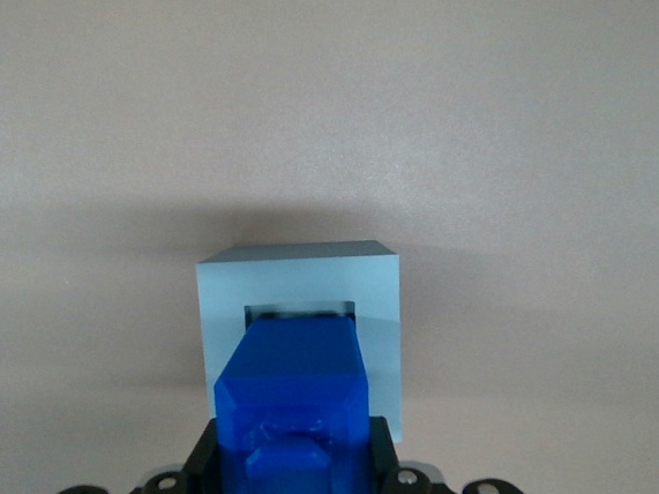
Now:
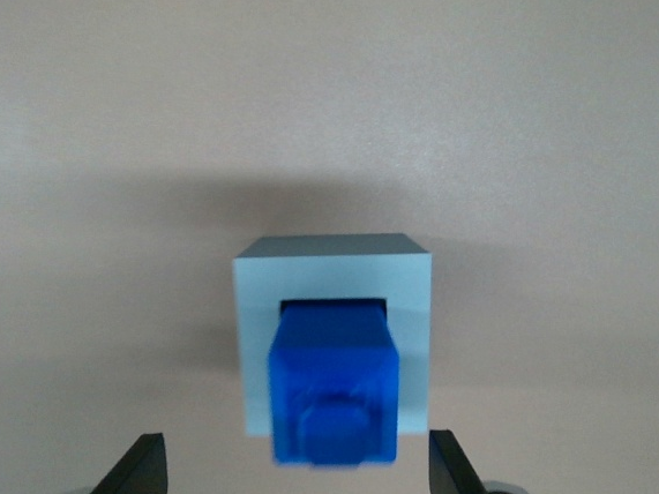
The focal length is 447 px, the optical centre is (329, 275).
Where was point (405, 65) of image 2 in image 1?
[375, 79]
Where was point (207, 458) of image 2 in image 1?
hidden
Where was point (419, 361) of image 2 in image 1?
[390, 376]
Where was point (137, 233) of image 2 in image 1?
[106, 247]
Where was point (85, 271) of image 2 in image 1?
[51, 286]
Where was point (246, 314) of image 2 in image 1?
[210, 324]
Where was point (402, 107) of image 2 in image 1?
[373, 120]
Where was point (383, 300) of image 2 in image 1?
[352, 306]
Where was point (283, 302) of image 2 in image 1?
[248, 312]
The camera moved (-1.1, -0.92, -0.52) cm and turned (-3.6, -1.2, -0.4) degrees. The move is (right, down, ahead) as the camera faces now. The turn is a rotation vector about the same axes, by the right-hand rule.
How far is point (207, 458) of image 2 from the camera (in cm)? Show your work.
Match in image 1: hidden, so can't triangulate
Estimated depth ~ 31.0 cm
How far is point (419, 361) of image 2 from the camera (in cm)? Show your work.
Match in image 1: (390, 376)
Lens distortion: small
Corrected for the turn = (390, 376) rotated by (3.6, 1.2, 0.4) degrees = (398, 348)
Parallax in x = 398 - 419 = -21 px
Pixels from centre = 398 - 329 = 69 px
Depth = (focal length * move right - pixels from centre * move ahead) / parallax = (447 * (-1.1) - 69 * (-0.52)) / (-21) = (-491.7 - (-35.88)) / (-21) = -455.82 / (-21) = 21.7 cm
